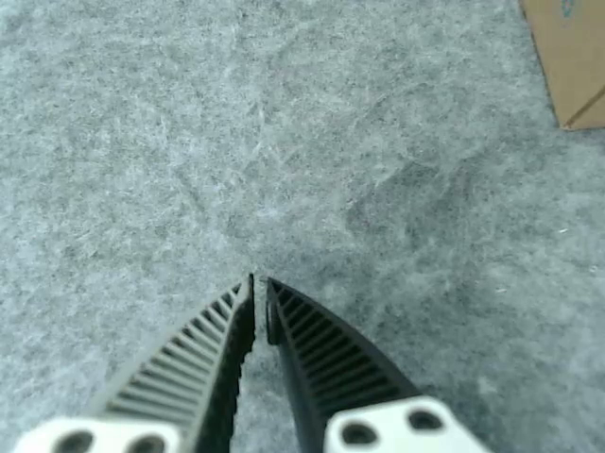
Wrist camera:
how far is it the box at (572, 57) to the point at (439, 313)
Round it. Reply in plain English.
The distance is about 0.11 m.
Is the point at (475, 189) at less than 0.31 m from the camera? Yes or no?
yes
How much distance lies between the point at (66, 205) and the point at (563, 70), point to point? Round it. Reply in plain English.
Straight line: 0.20 m.
